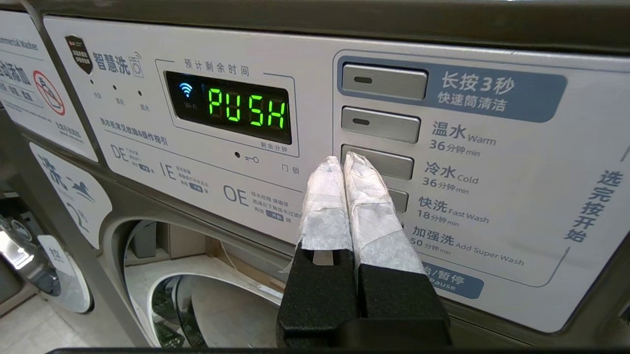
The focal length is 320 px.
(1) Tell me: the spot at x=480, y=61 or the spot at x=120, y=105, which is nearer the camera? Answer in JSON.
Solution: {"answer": "spot at x=480, y=61"}
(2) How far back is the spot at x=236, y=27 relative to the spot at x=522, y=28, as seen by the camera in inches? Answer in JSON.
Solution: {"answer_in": 1.6}
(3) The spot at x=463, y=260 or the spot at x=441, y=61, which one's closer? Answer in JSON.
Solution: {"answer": "spot at x=441, y=61"}
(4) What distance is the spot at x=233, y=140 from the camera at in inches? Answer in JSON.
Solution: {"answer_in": 6.7}
